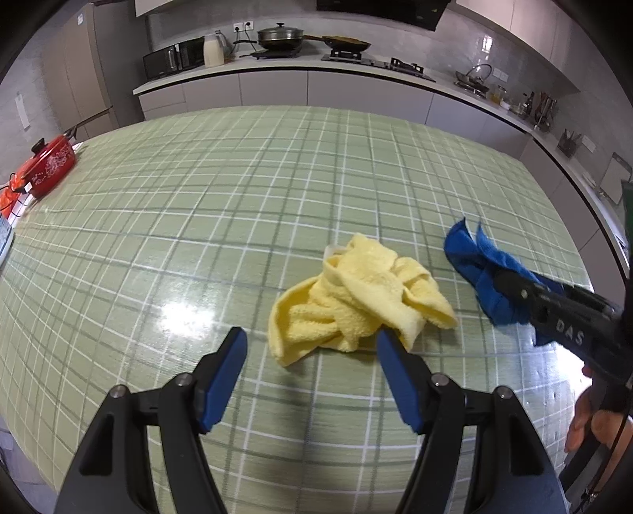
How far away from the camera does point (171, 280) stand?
6.94 inches

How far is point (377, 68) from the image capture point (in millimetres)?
991

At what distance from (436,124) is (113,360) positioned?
1.77 meters

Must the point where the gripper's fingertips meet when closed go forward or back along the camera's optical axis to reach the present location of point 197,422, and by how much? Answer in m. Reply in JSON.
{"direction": "back", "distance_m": 0.069}

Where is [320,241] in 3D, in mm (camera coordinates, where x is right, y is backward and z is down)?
(9, -201, -24)

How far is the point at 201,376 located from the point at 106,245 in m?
0.23

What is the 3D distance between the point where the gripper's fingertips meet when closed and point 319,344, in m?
0.02

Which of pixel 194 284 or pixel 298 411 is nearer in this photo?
pixel 298 411

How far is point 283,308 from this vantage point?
14.6 centimetres

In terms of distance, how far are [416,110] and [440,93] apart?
21.0 centimetres

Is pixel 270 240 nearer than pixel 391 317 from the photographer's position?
No

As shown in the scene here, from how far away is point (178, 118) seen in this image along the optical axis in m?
0.37

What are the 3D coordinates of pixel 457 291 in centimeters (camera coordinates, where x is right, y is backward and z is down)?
(12.7, -17.7, 1.8)

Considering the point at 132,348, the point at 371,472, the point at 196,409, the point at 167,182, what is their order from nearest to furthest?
the point at 196,409 → the point at 371,472 → the point at 132,348 → the point at 167,182

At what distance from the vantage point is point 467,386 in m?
0.13

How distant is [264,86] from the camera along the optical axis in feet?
3.80

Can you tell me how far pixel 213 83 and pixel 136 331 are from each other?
5.455 ft

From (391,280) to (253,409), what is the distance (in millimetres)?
114

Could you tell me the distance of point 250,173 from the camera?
252 mm

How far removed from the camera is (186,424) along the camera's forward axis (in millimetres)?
55

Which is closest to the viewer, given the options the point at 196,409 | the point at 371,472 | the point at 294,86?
the point at 196,409

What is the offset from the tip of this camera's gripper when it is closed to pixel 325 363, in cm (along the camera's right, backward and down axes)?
(1.1, -1.7, 2.5)

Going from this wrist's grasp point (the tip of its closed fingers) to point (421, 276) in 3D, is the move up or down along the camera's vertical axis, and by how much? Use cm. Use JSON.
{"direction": "up", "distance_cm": 3.0}

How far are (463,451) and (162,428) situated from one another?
0.18 metres

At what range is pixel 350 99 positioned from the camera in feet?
3.83

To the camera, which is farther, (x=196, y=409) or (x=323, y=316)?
(x=323, y=316)

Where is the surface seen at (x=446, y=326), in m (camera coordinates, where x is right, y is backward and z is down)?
(0.092, -0.139, 0.038)
